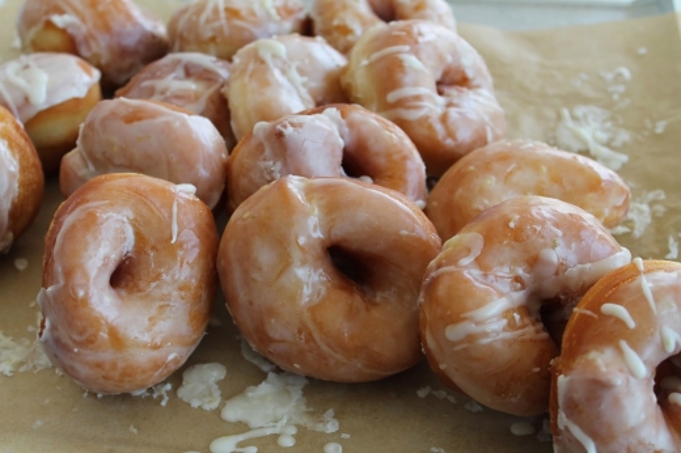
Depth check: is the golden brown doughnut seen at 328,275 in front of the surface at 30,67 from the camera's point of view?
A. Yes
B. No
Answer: A
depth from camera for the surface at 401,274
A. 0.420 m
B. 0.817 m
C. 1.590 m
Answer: A
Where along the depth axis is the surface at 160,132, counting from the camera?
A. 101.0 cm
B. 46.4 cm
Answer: B
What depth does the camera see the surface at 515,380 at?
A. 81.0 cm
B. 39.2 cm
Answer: B
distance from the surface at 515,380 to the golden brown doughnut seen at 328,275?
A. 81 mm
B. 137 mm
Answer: A
